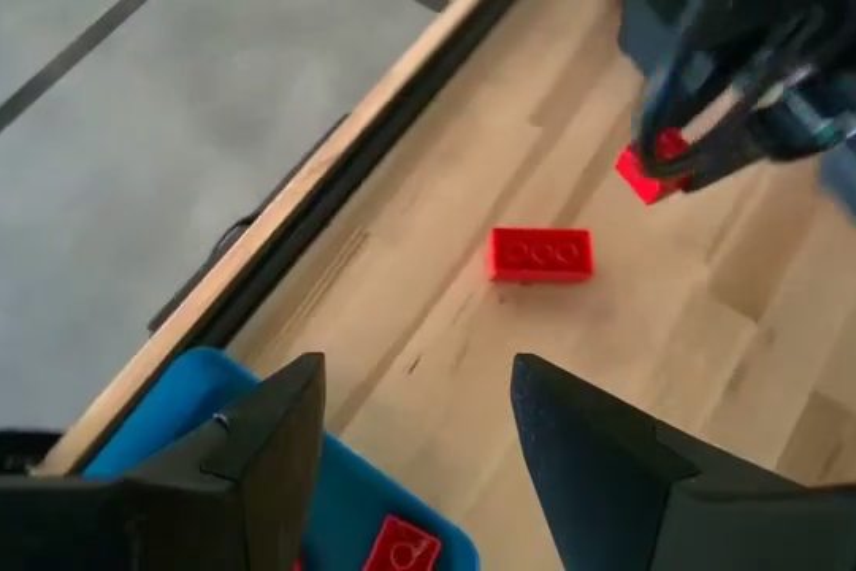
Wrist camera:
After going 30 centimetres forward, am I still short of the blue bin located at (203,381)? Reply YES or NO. NO
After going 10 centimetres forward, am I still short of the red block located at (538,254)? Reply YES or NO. YES
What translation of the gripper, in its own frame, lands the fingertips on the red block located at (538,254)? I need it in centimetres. In the end effector's own frame, reaching the red block located at (538,254) takes a move of 9.3 centimetres right, 3.8 centimetres down and 23.1 centimetres forward.
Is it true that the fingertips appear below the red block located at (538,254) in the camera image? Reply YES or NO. YES.
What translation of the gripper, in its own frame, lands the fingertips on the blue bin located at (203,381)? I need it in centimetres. Using the gripper's own axes, the move from the fingertips to the blue bin located at (203,381) is 11.6 centimetres left, 9.9 centimetres down and 17.1 centimetres forward.
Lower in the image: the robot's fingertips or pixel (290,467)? In the image, pixel (290,467) appears lower than the robot's fingertips.
